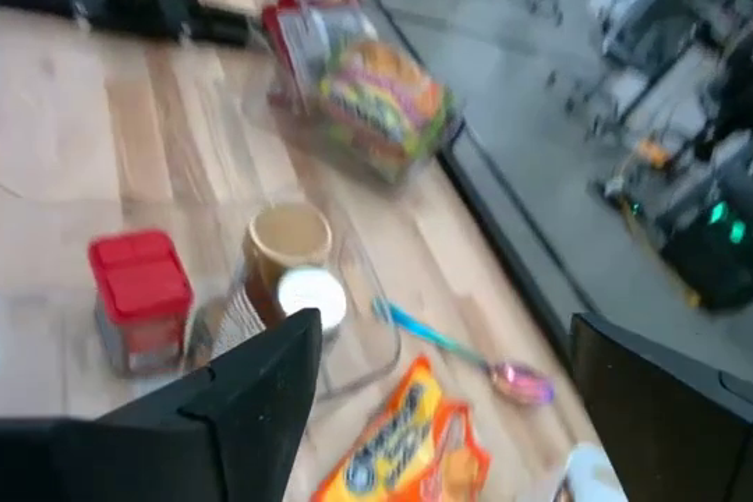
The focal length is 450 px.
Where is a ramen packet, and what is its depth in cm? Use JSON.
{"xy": [416, 460], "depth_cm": 32.8}
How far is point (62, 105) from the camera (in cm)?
44.2
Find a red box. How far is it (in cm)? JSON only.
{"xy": [144, 286], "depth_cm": 27.6}
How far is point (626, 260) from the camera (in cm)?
252.1
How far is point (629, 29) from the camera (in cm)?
318.3
